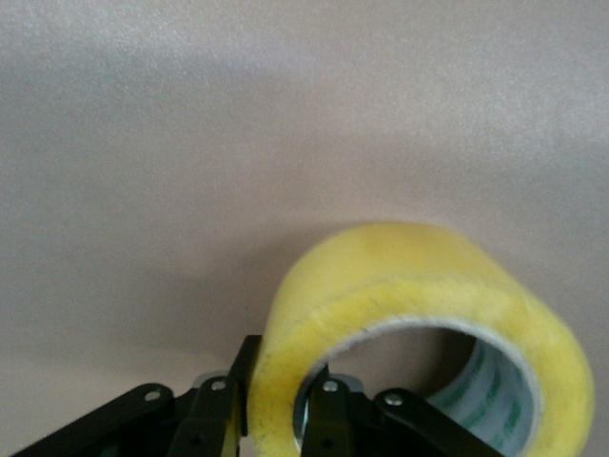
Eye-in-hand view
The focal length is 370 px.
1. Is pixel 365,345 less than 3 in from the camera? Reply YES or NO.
NO
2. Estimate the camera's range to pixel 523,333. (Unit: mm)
roughly 109 mm
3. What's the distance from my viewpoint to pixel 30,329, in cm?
roughly 16.5 cm
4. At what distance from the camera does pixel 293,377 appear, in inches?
roughly 4.6 in
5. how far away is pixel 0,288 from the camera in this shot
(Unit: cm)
roughly 15.9 cm
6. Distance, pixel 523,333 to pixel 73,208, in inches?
roughly 6.6 in
